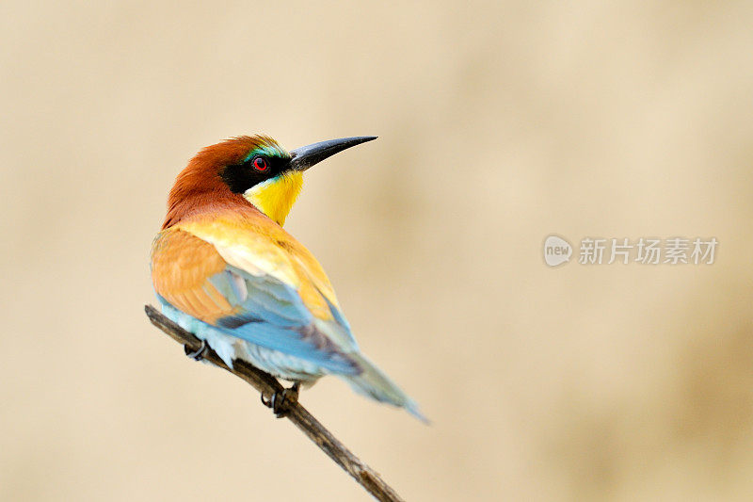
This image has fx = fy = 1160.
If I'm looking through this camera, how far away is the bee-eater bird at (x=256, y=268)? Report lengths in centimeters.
65 centimeters.
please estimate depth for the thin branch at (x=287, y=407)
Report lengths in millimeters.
572 millimeters.
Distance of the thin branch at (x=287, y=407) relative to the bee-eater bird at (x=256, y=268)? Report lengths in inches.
4 inches.
